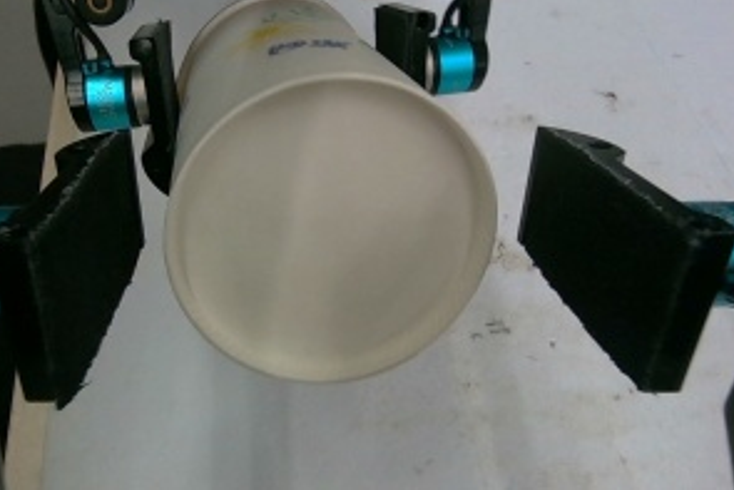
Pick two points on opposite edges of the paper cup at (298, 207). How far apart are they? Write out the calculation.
True size: about 5.1 cm
Edges: (195, 323), (411, 82)
Size in the image = sqrt((411 - 195)^2 + (323 - 82)^2) = 324 px
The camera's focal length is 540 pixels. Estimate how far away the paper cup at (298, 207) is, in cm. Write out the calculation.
Distance from the camera = focal length * true size / size in the image = 540 * 5.1 / 324 = 8.5 cm
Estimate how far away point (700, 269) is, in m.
0.066
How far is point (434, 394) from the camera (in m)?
0.189
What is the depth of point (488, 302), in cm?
20.9
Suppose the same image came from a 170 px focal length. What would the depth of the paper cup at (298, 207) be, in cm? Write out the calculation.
Distance from the camera = focal length * true size / size in the image = 170 * 5.1 / 324 = 2.7 cm
